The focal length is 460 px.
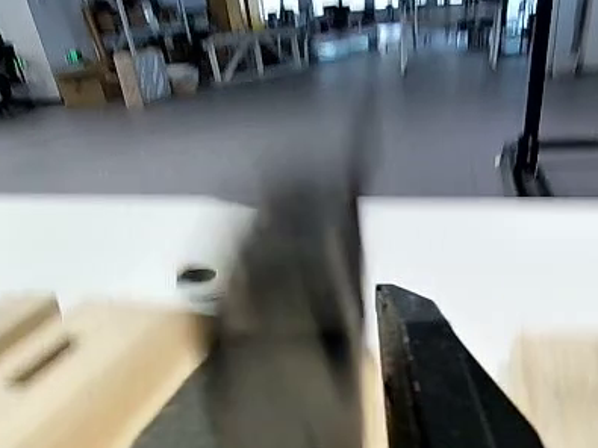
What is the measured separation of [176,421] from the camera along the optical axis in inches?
2.55

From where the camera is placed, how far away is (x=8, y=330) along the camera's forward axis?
10.10 inches

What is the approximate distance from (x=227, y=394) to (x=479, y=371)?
0.037m

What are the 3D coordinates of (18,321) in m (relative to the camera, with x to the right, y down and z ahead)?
(-0.157, 0.055, 0.264)

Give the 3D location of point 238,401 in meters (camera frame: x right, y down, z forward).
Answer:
(-0.009, 0.026, 0.064)

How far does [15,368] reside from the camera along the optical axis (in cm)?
21.4

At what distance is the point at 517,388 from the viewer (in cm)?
17.8

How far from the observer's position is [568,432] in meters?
0.149

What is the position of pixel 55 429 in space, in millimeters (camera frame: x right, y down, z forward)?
(-92, 78, 172)

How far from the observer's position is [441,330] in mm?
74

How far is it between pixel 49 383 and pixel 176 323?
2.30 inches

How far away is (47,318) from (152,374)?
0.121m

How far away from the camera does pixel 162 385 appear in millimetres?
187

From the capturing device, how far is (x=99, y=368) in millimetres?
204

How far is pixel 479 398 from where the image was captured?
2.41 inches
